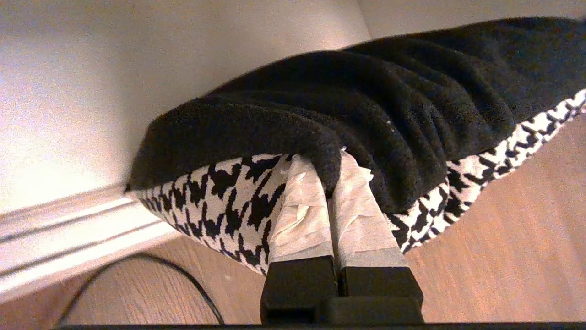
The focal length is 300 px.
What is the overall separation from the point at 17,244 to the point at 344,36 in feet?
2.46

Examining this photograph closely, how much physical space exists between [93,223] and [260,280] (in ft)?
1.03

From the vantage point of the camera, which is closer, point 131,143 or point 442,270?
point 131,143

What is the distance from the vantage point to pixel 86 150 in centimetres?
43.9

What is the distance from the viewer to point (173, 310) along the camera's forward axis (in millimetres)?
507

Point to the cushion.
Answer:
(412, 106)

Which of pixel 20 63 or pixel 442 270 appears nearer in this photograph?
pixel 20 63

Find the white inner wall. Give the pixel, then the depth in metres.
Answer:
(137,82), 0.494 metres

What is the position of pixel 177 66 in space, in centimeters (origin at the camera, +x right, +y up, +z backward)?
(-21.0, 18.4, -53.3)

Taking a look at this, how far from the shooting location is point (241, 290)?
1.873 feet

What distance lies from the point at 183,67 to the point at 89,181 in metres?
0.25

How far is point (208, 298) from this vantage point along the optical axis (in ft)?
1.77

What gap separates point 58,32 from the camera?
1.484ft

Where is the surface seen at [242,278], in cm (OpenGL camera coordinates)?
(-10.0, -21.4, -57.6)

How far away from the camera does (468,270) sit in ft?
2.86

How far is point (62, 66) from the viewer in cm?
44.6

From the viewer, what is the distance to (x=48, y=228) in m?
0.40

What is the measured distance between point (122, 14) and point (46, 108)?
0.21m
